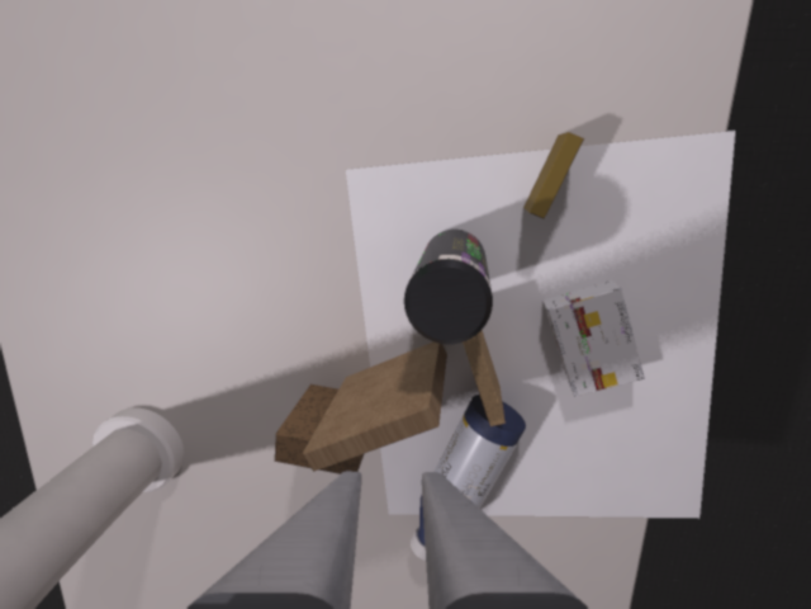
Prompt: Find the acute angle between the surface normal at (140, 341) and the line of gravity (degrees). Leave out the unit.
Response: 0

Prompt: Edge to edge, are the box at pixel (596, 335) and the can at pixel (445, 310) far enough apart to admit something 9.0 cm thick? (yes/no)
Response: no

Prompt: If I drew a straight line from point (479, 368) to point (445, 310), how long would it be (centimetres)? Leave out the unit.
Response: 9.9

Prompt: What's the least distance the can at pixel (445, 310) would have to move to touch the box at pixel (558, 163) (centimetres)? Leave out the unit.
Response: 4.3

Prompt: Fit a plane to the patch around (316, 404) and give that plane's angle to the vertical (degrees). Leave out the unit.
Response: 0

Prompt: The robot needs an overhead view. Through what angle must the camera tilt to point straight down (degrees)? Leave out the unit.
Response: 18

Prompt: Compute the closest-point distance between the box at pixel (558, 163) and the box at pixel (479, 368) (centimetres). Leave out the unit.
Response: 8.7

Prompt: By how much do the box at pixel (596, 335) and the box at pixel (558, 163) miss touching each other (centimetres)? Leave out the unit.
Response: 7.3

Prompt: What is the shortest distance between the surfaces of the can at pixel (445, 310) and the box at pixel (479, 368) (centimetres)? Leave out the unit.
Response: 1.1

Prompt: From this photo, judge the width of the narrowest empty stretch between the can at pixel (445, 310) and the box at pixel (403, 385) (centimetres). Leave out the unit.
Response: 4.7

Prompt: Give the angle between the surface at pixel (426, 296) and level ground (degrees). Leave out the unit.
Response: 0

